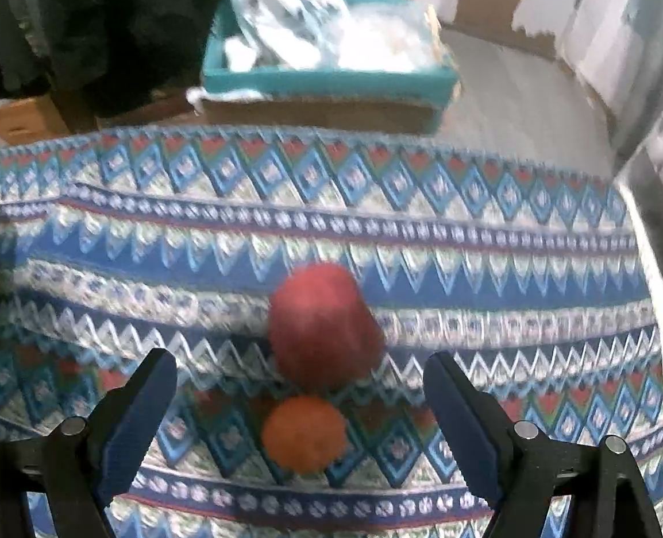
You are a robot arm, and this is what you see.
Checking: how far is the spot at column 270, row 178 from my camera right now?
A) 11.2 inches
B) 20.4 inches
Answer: A
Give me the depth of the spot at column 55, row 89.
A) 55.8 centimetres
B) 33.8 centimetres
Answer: A
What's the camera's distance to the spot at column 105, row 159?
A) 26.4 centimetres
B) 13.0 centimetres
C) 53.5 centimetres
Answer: A
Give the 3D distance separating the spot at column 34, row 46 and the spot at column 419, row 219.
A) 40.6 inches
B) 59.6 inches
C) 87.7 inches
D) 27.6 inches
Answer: D
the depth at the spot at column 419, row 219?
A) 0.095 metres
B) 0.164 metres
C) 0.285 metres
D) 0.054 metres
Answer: C
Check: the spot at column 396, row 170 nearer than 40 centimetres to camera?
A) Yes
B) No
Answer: A
